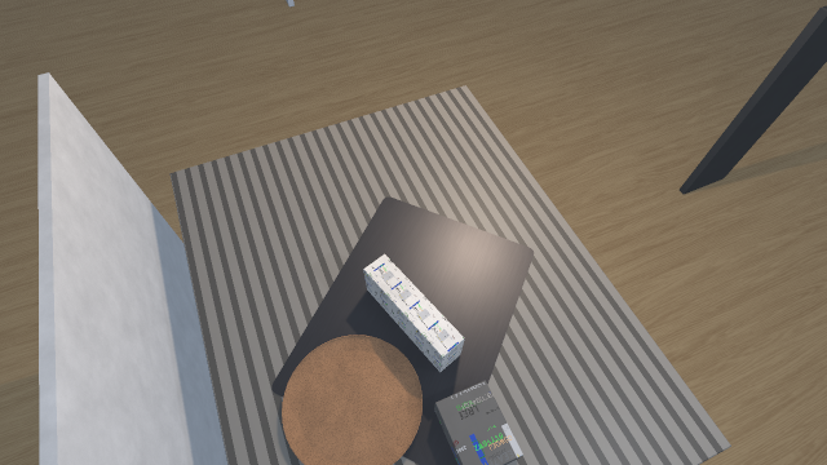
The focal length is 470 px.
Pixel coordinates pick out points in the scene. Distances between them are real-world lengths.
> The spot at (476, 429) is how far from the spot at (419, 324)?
8 in.
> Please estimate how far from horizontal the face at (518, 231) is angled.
0 degrees.
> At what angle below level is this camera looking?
57 degrees.
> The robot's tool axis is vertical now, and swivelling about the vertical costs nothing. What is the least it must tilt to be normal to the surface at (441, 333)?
0 degrees.
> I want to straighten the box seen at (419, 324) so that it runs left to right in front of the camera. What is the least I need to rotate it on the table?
49 degrees.
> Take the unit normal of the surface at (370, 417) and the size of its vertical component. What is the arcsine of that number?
90 degrees.
